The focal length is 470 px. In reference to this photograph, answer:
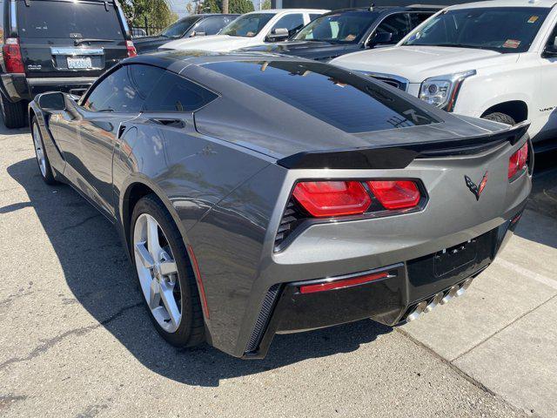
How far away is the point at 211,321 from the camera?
2.08 meters

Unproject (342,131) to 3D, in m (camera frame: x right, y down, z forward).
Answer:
(0.29, -0.35, 2.15)

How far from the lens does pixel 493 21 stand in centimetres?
553

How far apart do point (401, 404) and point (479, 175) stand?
110 cm

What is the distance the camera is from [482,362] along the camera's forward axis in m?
2.46

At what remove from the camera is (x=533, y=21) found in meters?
5.24

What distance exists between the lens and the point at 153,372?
235 centimetres

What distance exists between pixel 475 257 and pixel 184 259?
139 cm

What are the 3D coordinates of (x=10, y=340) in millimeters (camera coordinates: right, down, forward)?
(-1445, 712, 2551)

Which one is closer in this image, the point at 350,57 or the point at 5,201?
the point at 5,201

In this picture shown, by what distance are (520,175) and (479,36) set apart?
3.69 meters

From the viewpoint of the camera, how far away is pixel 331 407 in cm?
215

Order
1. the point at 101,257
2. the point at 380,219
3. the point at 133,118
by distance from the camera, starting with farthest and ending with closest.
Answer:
the point at 101,257, the point at 133,118, the point at 380,219

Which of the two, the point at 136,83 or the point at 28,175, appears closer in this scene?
the point at 136,83

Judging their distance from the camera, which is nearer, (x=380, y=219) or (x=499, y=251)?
(x=380, y=219)

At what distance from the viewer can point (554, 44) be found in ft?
16.8

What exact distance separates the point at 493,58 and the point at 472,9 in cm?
165

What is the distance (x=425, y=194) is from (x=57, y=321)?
215cm

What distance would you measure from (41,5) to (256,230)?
6.79 metres

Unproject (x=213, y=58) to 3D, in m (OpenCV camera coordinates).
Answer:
(-0.42, -0.97, 3.04)

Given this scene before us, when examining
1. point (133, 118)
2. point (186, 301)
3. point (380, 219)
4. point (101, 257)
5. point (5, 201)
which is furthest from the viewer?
point (5, 201)

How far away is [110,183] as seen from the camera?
2990 mm

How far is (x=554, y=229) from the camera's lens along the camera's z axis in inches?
166
